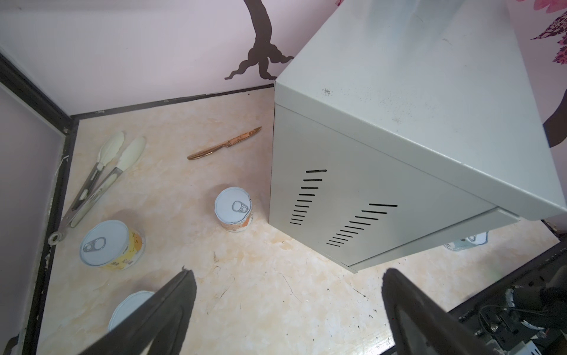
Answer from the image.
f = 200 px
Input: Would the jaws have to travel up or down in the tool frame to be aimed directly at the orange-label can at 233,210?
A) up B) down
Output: B
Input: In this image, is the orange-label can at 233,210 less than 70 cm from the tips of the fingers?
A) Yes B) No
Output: A
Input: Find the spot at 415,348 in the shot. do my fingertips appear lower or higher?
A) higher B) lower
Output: A
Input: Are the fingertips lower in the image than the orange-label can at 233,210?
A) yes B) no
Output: A
